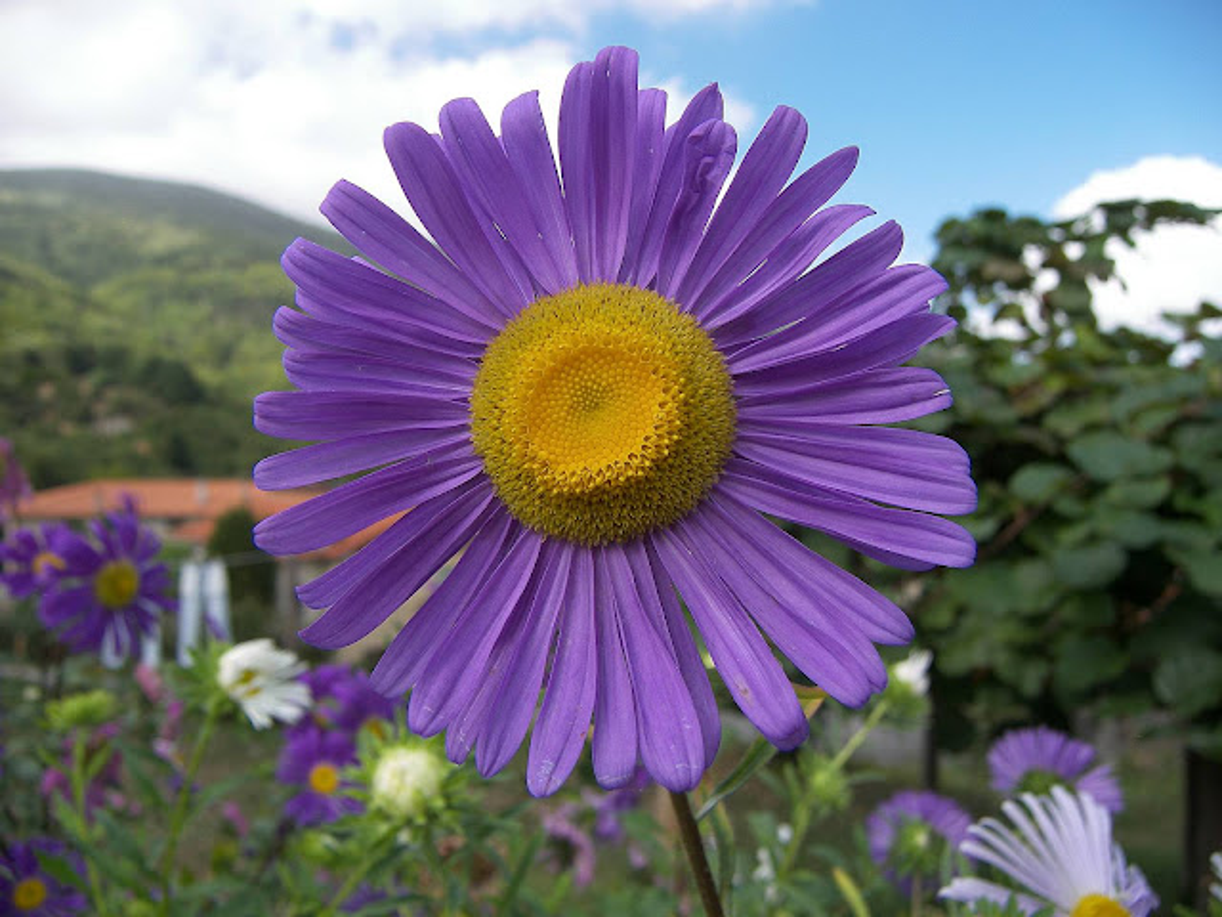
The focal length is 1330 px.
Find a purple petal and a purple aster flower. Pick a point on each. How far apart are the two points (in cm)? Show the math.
Purple petal: at (865, 463), depth ≈ 13.8 cm
Purple aster flower: at (610, 426), depth ≈ 14.9 cm
Gap in the image plane ≈ 2.7 cm
Depth gap = 14.9 − 13.8 = 1.1 cm
Distance = √(gap in the image plane² + depth gap²) = √(2.7² + 1.1²) = 2.9 cm
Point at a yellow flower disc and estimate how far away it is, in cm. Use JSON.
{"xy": [602, 413], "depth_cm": 14.9}
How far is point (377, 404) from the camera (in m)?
0.145
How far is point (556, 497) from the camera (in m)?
0.148
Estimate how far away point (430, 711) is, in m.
0.135
